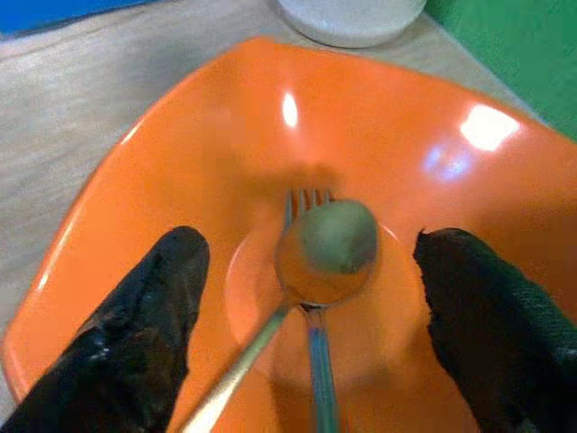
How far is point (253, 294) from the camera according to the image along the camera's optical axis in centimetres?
16.0

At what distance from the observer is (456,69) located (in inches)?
9.06

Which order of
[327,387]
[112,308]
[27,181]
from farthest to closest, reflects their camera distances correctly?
[27,181], [327,387], [112,308]

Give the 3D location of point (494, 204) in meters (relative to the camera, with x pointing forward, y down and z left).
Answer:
(0.155, -0.004, -0.086)

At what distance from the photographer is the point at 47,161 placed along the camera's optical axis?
0.640ft

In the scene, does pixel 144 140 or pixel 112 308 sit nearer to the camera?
pixel 112 308

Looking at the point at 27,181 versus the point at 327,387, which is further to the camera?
the point at 27,181

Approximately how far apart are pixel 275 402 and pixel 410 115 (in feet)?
0.431

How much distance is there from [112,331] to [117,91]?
200mm

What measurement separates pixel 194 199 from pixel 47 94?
13.7 centimetres

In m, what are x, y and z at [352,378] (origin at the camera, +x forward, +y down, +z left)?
(0.144, 0.065, -0.024)

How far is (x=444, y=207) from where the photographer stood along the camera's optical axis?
16.5 cm

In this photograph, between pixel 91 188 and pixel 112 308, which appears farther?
pixel 91 188

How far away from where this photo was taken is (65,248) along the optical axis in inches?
4.67

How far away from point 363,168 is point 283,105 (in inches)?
1.89

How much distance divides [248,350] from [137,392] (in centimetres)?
8.0

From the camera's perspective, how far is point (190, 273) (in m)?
0.087

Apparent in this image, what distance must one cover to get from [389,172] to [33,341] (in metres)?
0.150

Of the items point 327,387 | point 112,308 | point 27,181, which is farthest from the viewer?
point 27,181

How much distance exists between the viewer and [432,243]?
96 mm

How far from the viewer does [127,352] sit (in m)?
0.061

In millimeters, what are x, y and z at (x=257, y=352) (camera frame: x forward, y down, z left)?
(140, 53, 13)

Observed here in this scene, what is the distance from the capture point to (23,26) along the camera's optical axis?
23.7 centimetres
